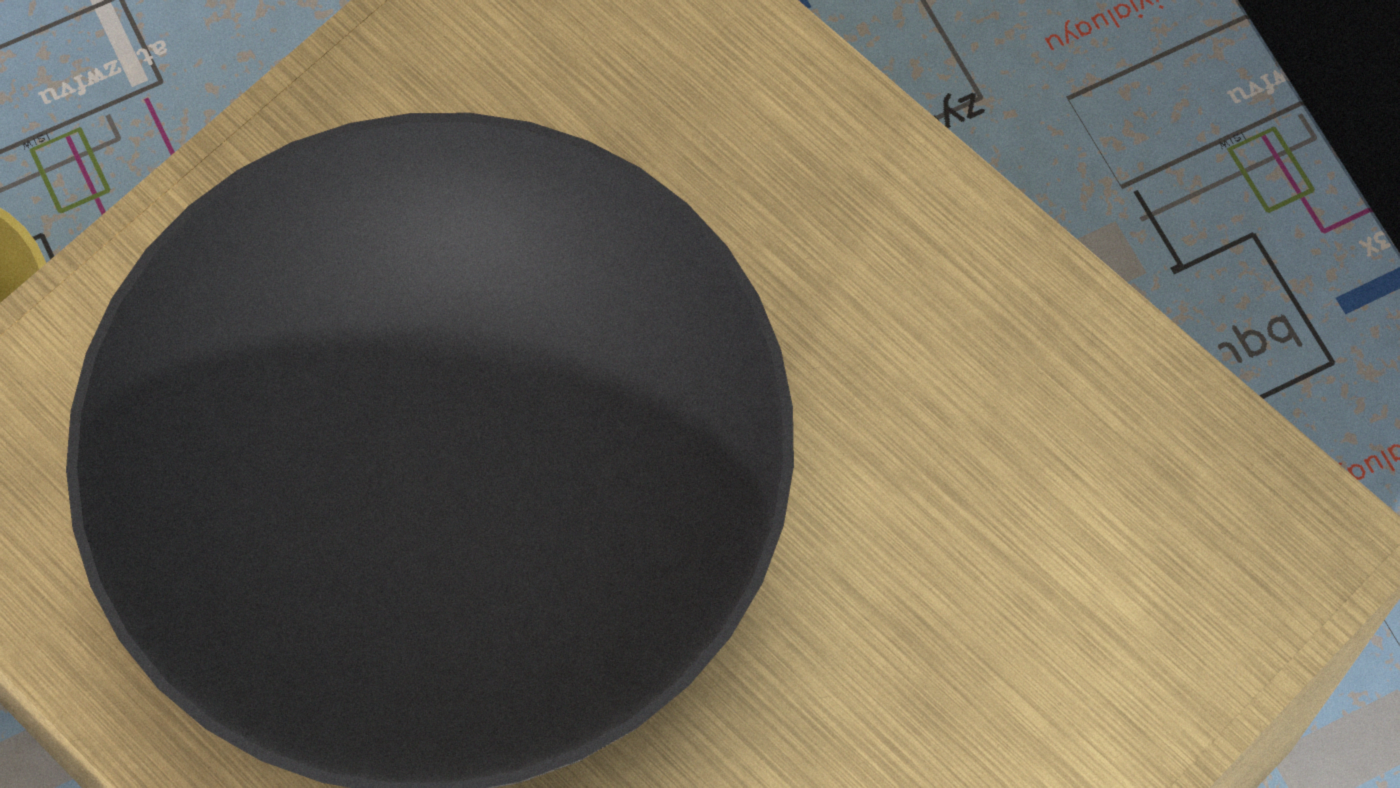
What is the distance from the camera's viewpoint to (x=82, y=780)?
101.7 centimetres

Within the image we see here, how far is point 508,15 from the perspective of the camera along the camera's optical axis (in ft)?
3.07

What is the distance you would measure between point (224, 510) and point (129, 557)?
0.137 ft

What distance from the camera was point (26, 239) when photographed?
1055 millimetres

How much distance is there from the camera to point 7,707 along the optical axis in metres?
1.07

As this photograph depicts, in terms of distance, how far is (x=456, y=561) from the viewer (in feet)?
2.84

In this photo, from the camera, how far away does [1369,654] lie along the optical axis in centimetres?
110.3

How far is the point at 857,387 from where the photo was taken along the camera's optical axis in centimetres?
89.0

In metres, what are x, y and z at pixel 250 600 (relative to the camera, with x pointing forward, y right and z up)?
(0.854, -0.128, -0.059)

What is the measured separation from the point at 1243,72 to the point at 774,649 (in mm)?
431

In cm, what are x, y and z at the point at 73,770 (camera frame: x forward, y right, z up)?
(101.3, -21.1, -12.7)

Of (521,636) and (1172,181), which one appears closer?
(521,636)

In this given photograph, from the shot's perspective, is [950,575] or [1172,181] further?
[1172,181]

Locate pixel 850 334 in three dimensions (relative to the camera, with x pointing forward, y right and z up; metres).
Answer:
(0.896, 0.045, 0.018)

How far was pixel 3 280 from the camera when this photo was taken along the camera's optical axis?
110.3 cm

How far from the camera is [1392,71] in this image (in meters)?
1.32

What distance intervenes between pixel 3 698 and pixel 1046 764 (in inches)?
14.96

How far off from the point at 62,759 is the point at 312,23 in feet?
1.09

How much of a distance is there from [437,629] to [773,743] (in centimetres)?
10.1

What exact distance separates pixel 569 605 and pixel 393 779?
0.281ft
